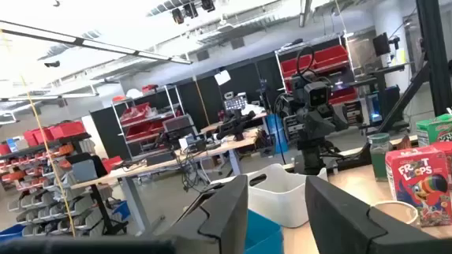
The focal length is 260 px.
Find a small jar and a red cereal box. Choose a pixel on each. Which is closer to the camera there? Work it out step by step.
Small jar: at (381, 146), depth ≈ 57.9 cm
Red cereal box: at (416, 166), depth ≈ 40.0 cm
Compare the depths: 40.0 < 57.9
Closer: red cereal box
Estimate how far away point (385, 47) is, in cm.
360.9
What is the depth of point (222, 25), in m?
4.593
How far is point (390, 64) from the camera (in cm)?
367.8
